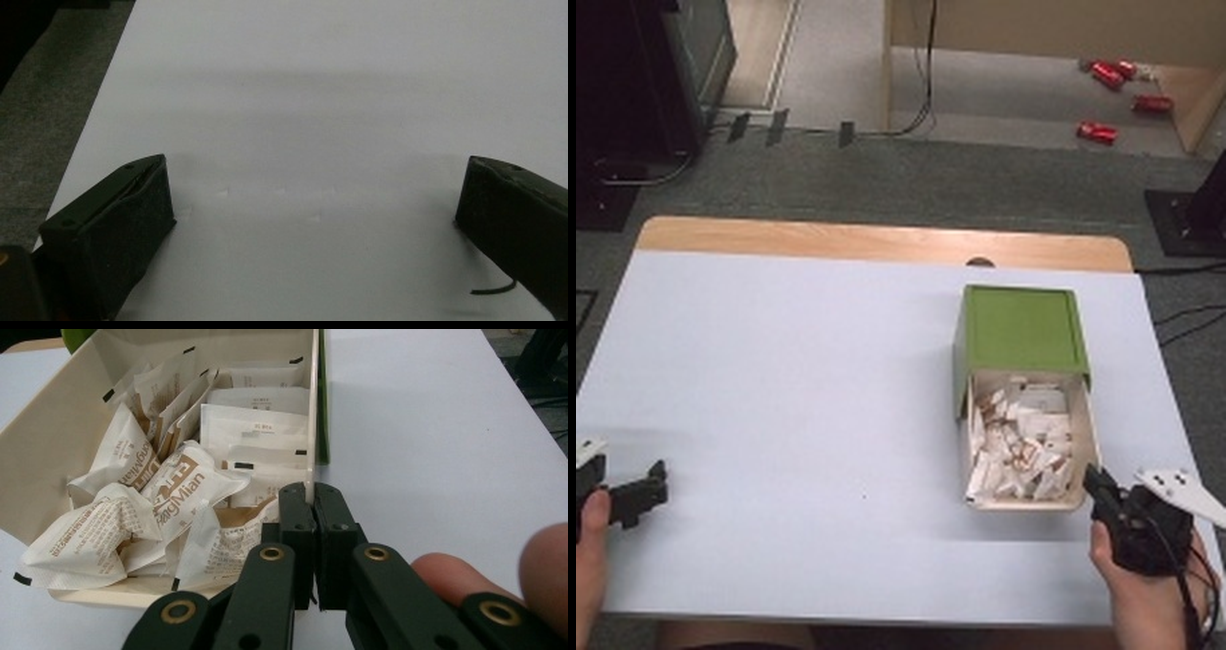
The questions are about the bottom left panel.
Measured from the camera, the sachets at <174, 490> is 146 mm away.
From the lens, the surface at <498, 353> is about 1349 mm away.
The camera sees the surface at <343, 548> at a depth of 78 mm.
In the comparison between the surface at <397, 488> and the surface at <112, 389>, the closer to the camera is the surface at <112, 389>.
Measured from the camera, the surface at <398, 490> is 211 mm away.
